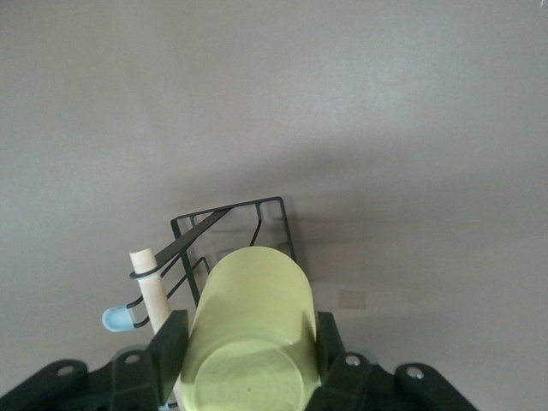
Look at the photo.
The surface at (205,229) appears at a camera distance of 28.9 centimetres.
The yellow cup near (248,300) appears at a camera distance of 14.2 centimetres.
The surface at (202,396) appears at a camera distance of 12.5 centimetres.
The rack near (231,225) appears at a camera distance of 37.6 centimetres.
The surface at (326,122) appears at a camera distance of 33.5 centimetres.
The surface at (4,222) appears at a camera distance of 42.3 centimetres.
